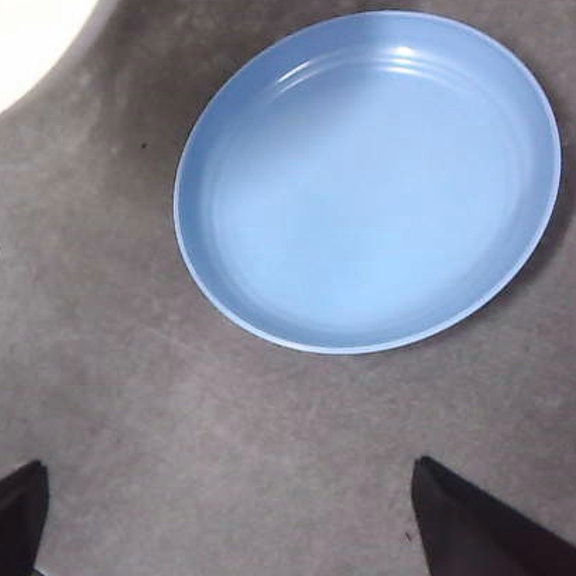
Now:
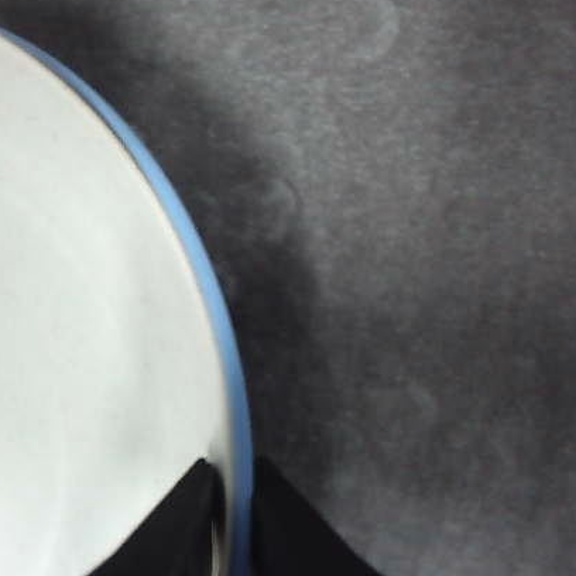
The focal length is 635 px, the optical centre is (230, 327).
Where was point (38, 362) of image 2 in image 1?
[440, 168]
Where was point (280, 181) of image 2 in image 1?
[571, 124]
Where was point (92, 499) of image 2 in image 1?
[449, 224]
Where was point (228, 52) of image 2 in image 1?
[561, 73]
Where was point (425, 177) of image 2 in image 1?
out of view
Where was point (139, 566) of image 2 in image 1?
on the gripper
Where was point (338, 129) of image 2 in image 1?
out of view
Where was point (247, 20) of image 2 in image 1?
[573, 64]
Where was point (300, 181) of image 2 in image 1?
out of view
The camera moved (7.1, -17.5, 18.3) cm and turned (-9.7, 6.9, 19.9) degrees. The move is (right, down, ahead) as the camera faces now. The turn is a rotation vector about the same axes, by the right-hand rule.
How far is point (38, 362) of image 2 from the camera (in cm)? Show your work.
In image 1: (440, 168)
Lens distortion: small
With the camera's turn undone = (440, 168) rotated by (9.7, -6.9, -19.9) degrees = (283, 3)
Parallax in y = 3 - 362 = -359 px
Pixels from centre = 3 - 327 = -324 px
Depth = (focal length × move down - pixels from centre × move ahead) / parallax = (635 × (-17.5) - (-324) × 18.3) / (-359) = (-11112.5 - (-5929.2)) / (-359) = -5183.3 / (-359) = 14.4 cm
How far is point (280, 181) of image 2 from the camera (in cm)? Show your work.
In image 1: (571, 124)
Lens distortion: small
With the camera's turn undone = (571, 124) rotated by (9.7, -6.9, -19.9) degrees = (394, -85)
Parallax in y = -85 - 181 = -266 px
Pixels from centre = -85 - 327 = -412 px
Depth = (focal length × move down - pixels from centre × move ahead) / parallax = (635 × (-17.5) - (-412) × 18.3) / (-266) = (-11112.5 - (-7539.6)) / (-266) = -3572.9 / (-266) = 13.4 cm
